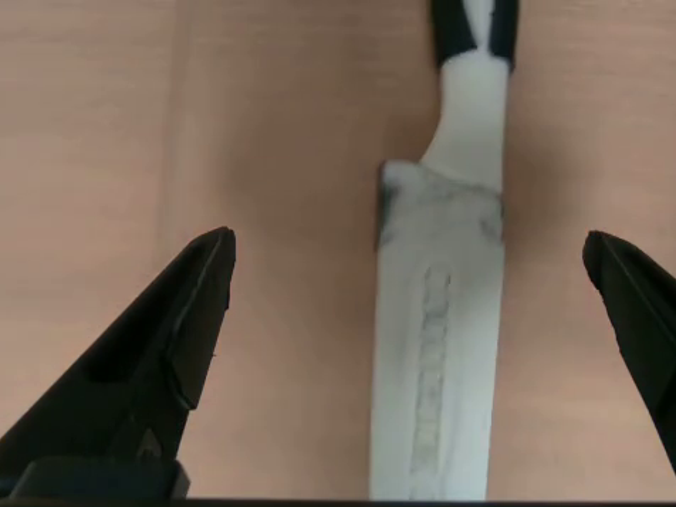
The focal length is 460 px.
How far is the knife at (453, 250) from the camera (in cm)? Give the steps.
Physical size: about 4.6 cm
Opposite edges: (378, 246), (504, 253)
Size in pixels = sqrt((504 - 378)^2 + (253 - 246)^2) = 126 px
Depth = focal length * physical size / size in pixels = 460 * 4.6 / 126 = 16.8 cm
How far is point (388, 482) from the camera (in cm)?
16.4
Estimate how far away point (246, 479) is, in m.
0.174
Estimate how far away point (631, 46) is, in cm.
17.9
